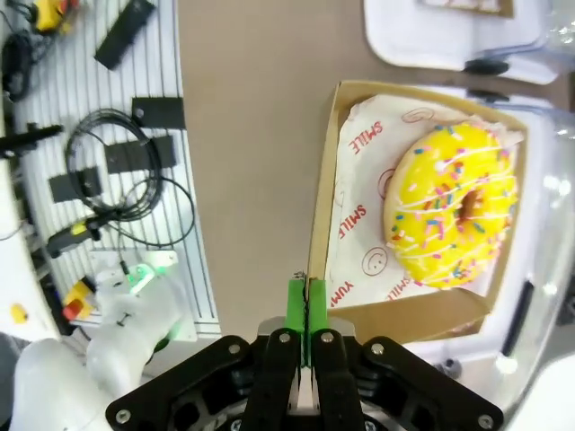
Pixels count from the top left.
Q1. depth from camera for the spot at pixel column 142, row 170
A1. 22.7 inches

Q2. What's the depth of the spot at pixel column 424, row 74 in this frame?
A2. 14.5 inches

Q3. how far away is the spot at pixel column 100, row 386 from the spot at pixel column 222, row 275
A3. 10.5 inches

Q4. Depth-wise, how much farther is the spot at pixel column 222, row 275 than the spot at pixel column 304, row 314?
A4. 14.3 inches

Q5. The spot at pixel column 515, row 269 closer than the spot at pixel column 100, row 386? (yes/no)
A5. no

Q6. Give the depth of the spot at pixel column 21, row 149 relative to the camera.
A6. 20.4 inches

Q7. What's the 3D distance the spot at pixel column 142, row 170 to the spot at pixel column 21, row 149?
A7. 12.1 inches

